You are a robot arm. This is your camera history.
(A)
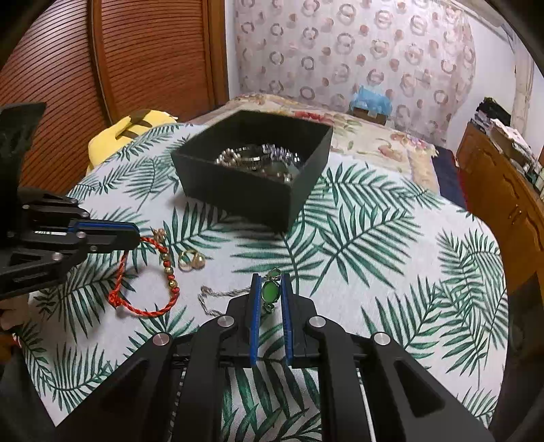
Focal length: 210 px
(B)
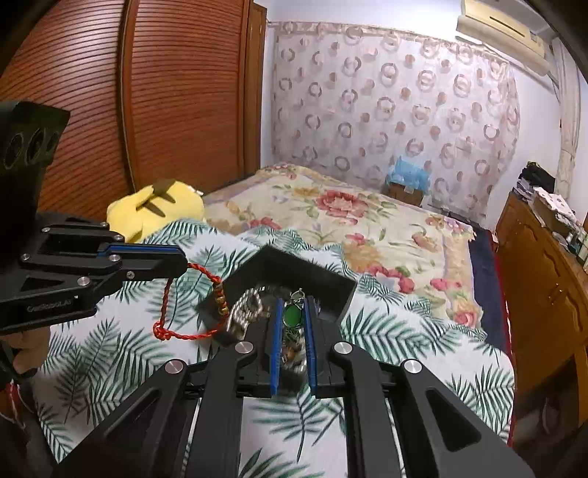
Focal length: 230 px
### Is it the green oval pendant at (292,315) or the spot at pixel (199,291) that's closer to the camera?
green oval pendant at (292,315)

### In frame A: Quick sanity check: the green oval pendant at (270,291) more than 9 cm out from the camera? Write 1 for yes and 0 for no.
1

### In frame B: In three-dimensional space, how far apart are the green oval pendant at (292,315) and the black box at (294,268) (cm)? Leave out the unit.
15.9

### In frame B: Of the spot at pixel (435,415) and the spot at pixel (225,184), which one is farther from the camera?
spot at pixel (225,184)

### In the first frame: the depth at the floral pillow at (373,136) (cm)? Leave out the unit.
95.8

